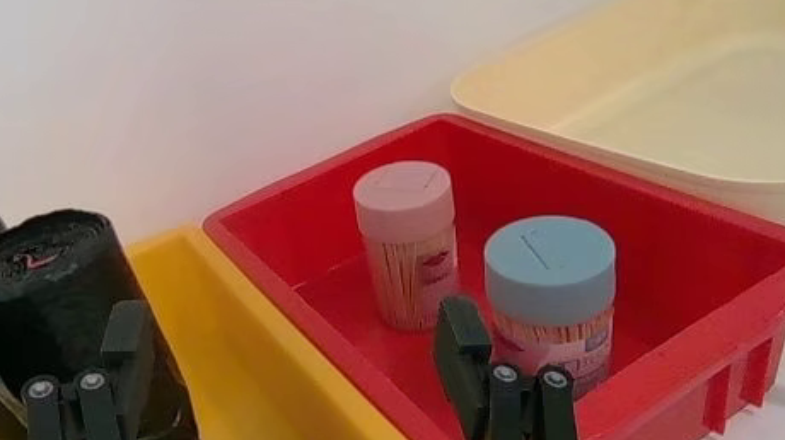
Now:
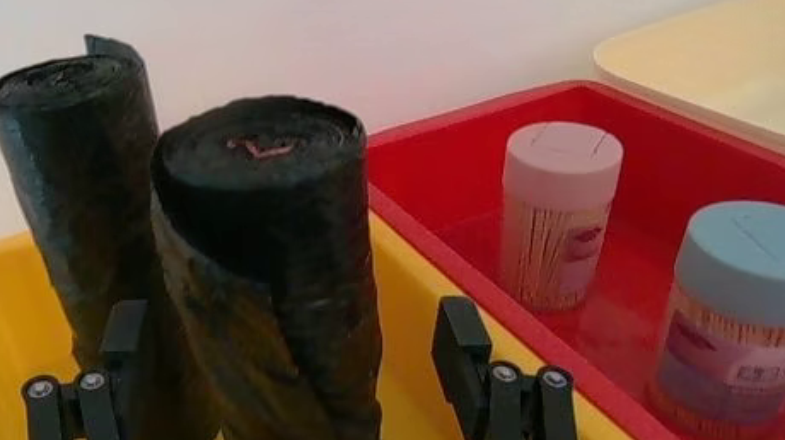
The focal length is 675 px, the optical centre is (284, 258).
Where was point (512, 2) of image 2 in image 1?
[367, 53]
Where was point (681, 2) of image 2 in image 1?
[536, 23]
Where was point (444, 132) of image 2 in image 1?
[312, 182]
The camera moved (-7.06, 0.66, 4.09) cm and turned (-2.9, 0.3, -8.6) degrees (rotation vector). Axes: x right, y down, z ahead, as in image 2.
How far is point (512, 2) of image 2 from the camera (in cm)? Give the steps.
Same point in image 1: (367, 53)
Lens distortion: small
Corrected for the turn = (367, 53) rotated by (2.9, -0.3, 8.6) degrees = (398, 30)
Shift in x = 398 - 512 = -114 px
Pixels from centre = 398 - 284 = 114 px
Depth = (focal length * move right - pixels from centre * move ahead) / shift = (675 * (-7.06) - 114 * 4.09) / (-114) = (-4765.5 - 466.26) / (-114) = -5231.76 / (-114) = 45.9 cm
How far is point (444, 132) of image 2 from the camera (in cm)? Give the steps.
Same point in image 1: (312, 182)
Lens distortion: small
Corrected for the turn = (312, 182) rotated by (2.9, -0.3, 8.6) degrees = (322, 152)
Shift in x = 322 - 444 = -122 px
Pixels from centre = 322 - 284 = 38 px
Depth = (focal length * move right - pixels from centre * move ahead) / shift = (675 * (-7.06) - 38 * 4.09) / (-122) = (-4765.5 - 155.42) / (-122) = -4920.92 / (-122) = 40.3 cm
